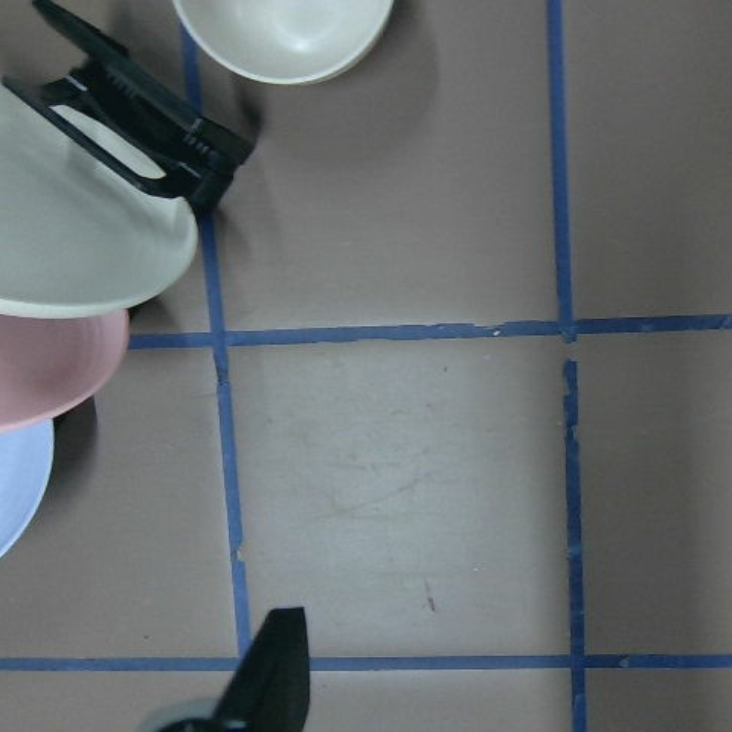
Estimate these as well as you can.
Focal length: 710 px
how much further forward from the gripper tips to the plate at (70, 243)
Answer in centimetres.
25.1
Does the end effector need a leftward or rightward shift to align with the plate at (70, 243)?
left
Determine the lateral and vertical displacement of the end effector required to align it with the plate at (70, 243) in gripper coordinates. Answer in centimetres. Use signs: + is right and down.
(-23.7, -10.1)
